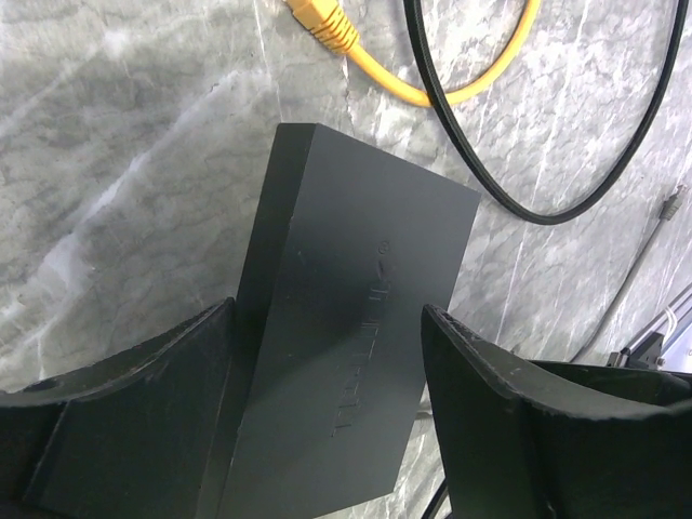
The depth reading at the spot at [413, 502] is 0.282 metres.
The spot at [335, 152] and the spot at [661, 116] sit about 0.385 metres from each other.
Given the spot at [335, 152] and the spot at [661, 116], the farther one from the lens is the spot at [661, 116].
